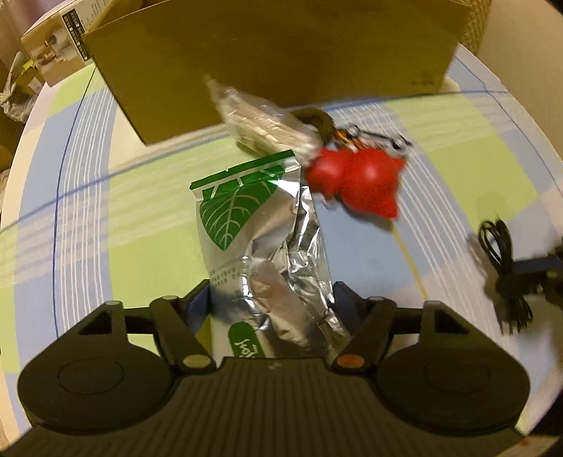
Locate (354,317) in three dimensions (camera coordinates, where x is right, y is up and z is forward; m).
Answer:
(0.035, -0.041, 0.105)

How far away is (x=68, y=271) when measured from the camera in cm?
17.1

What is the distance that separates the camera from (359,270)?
167 millimetres

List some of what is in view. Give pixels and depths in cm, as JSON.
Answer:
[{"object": "silver foil pouch", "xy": [267, 239], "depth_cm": 13.0}]

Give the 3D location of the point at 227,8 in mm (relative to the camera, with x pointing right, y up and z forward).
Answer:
(-30, 135, 122)

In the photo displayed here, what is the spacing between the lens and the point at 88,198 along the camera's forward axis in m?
0.199

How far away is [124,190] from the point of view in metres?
0.200

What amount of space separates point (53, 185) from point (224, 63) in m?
0.221

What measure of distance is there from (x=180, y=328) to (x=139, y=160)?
18.8cm

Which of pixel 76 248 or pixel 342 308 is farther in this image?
pixel 76 248

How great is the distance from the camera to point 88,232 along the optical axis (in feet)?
0.606

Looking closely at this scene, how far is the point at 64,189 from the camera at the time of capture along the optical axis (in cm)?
20.4

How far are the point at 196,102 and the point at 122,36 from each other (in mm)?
86

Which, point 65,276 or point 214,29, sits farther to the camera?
point 65,276

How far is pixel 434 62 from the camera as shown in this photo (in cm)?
19.5

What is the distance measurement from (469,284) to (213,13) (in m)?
0.262

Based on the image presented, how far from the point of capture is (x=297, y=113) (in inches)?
8.40

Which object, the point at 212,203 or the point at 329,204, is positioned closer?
the point at 212,203
